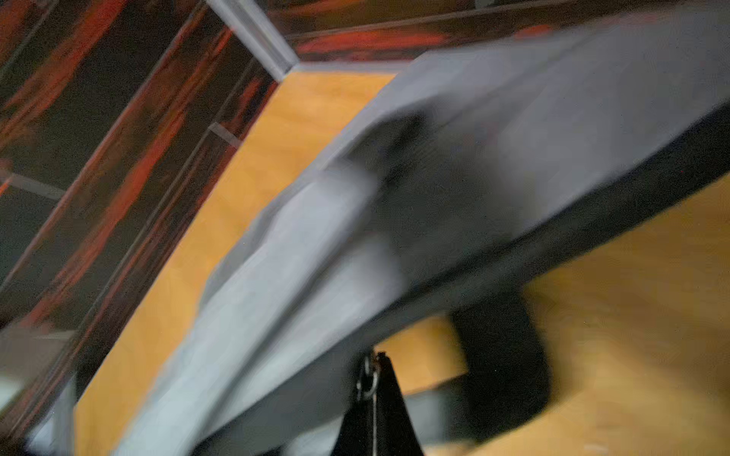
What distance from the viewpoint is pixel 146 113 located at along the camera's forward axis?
1.519 feet

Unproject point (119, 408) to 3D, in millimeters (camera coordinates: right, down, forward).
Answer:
(-372, 258, 388)

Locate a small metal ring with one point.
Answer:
(367, 382)

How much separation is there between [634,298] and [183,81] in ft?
2.21

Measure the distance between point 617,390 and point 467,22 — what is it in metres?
0.32

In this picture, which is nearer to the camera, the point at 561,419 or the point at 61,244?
the point at 561,419

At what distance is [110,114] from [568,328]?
0.67 meters

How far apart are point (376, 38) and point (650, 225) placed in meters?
0.36

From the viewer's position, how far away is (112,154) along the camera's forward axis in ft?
1.47

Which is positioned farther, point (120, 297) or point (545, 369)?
point (120, 297)

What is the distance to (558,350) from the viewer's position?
16.1 cm

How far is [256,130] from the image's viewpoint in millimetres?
504

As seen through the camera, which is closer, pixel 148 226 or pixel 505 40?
pixel 505 40

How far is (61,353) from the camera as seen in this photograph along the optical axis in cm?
49.0

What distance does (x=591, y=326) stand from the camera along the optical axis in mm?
158

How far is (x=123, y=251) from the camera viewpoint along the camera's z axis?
19.70 inches

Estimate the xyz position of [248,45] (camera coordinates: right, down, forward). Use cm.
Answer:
(-23.9, -35.3, 53.0)

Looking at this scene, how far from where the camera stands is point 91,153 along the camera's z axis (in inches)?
17.02
